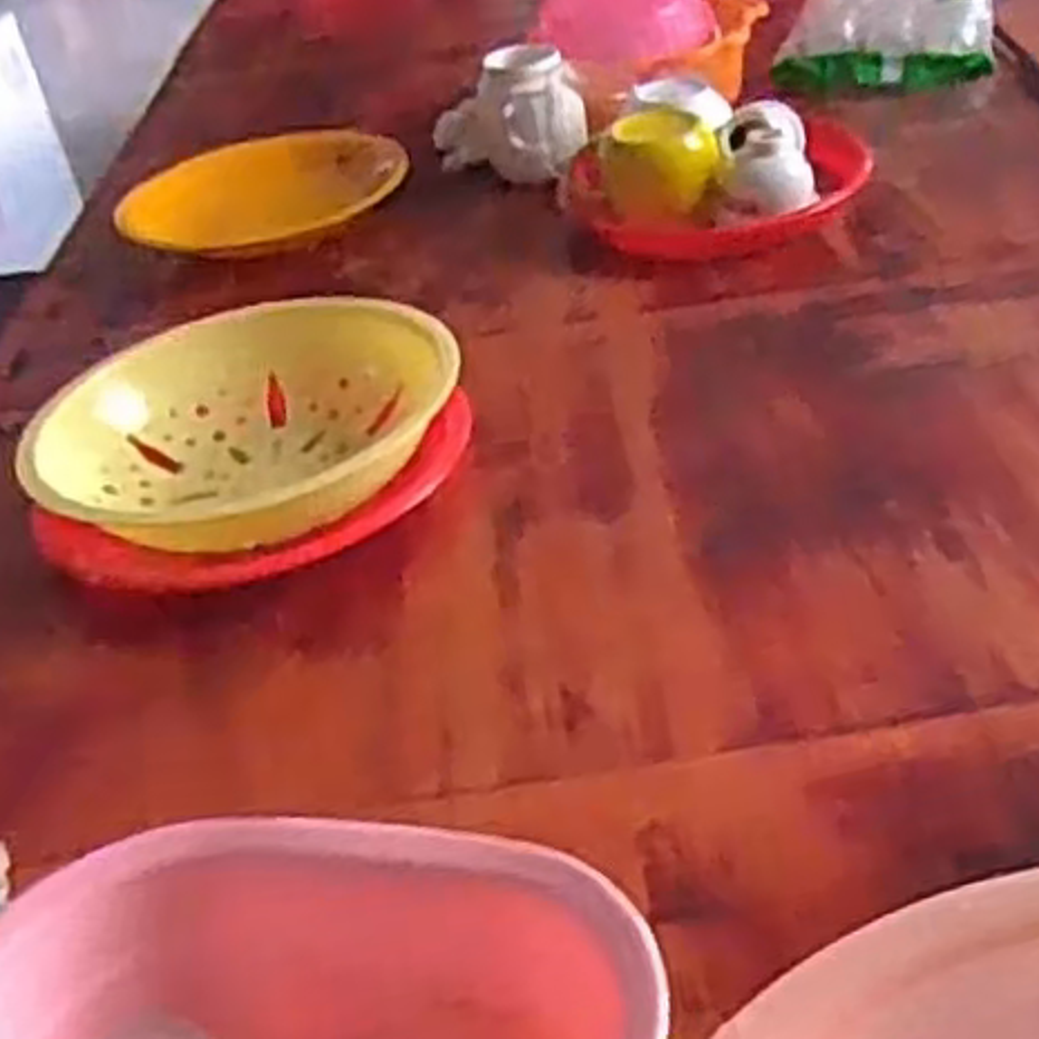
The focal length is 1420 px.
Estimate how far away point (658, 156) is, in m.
1.096
